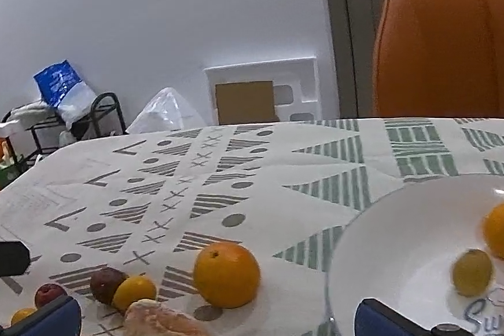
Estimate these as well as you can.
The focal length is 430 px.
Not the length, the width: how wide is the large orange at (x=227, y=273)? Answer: about 4.0 centimetres
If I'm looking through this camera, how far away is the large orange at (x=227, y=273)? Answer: about 25.1 centimetres
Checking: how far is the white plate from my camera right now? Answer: about 24.6 centimetres
